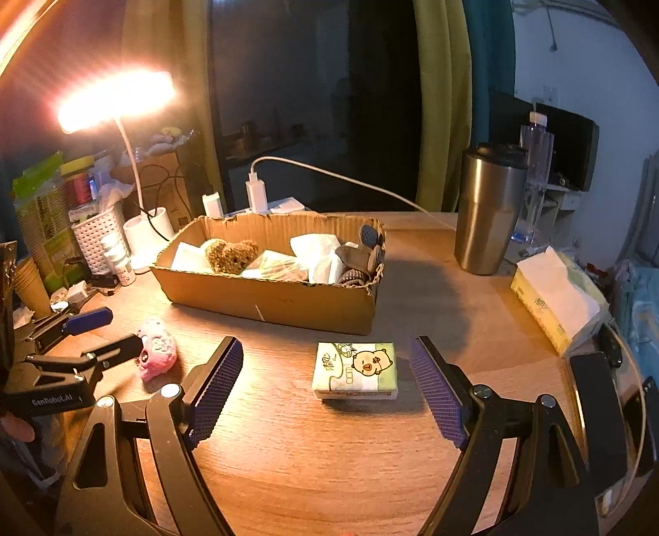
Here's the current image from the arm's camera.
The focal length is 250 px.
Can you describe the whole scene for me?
A wooden desk is lit by a bright lamp on the left, with a dark window and curtains behind it. An open box of assorted items sits toward the back, with a small pack in front of it and a metal tumbler and a clear bottle to the right. Dark gripper fingers with ridged purple pads reach in from the bottom of the view.
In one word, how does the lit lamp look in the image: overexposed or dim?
Overexposed
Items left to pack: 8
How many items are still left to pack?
8 items
Is the steel tumbler at (489, 210) at less than 60 centimetres from the camera? Yes or no?
Yes
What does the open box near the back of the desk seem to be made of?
Brown cardboard
